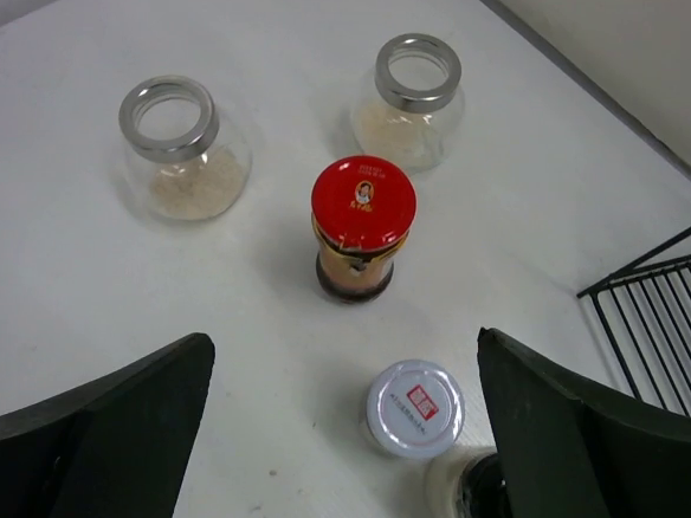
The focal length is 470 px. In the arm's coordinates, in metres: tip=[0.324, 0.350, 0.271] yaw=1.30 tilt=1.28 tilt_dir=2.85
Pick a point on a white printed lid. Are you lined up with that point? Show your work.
White printed lid: pixel (414, 401)
Where the gripper would land, going straight down: (333, 424)
Offset right in the picture: about 0.050 m
Offset up in the picture: about 0.003 m
Picture right, in the arm's axes = (cos(yaw), sin(yaw)) = (cos(1.30), sin(1.30)) = (0.267, 0.964)
Picture up, in the arm's axes = (-sin(yaw), cos(yaw)) = (-0.964, 0.267)
Move = offset right * picture right + offset up * picture up = 0.050 * (0.267, 0.964) + 0.003 * (-0.964, 0.267) = (0.010, 0.049) m
New position = tip + move = (0.324, 0.350) + (0.010, 0.049) = (0.334, 0.399) m
Distance to move = sqrt(0.010^2 + 0.049^2) = 0.050 m
Lined up (within 0.02 m)? 0.050 >= 0.02, so no
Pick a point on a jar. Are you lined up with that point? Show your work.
Jar: pixel (188, 157)
Where the gripper would land, going straight down: (333, 424)
Offset right in the picture: about -0.110 m
Offset up in the picture: about 0.177 m
Picture right, in the arm's axes = (cos(yaw), sin(yaw)) = (cos(1.30), sin(1.30)) = (0.267, 0.964)
Picture up, in the arm's axes = (-sin(yaw), cos(yaw)) = (-0.964, 0.267)
Move = offset right * picture right + offset up * picture up = -0.110 * (0.267, 0.964) + 0.177 * (-0.964, 0.267) = (-0.200, -0.059) m
New position = tip + move = (0.324, 0.350) + (-0.200, -0.059) = (0.124, 0.291) m
Distance to move = sqrt((-0.200)^2 + (-0.059)^2) = 0.209 m
Lined up (within 0.02 m)? 0.209 >= 0.02, so no
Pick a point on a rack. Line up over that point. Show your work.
Rack: pixel (667, 306)
Where the gripper would land, going straight down: (333, 424)
Offset right in the picture: about 0.303 m
Offset up in the picture: about 0.101 m
Picture right, in the arm's axes = (cos(yaw), sin(yaw)) = (cos(1.30), sin(1.30)) = (0.267, 0.964)
Picture up, in the arm's axes = (-sin(yaw), cos(yaw)) = (-0.964, 0.267)
Move = offset right * picture right + offset up * picture up = 0.303 * (0.267, 0.964) + 0.101 * (-0.964, 0.267) = (-0.016, 0.319) m
New position = tip + move = (0.324, 0.350) + (-0.016, 0.319) = (0.308, 0.669) m
Distance to move = sqrt((-0.016)^2 + 0.319^2) = 0.319 m
Lined up before the move (within 0.02 m)? 0.319 >= 0.02, so no
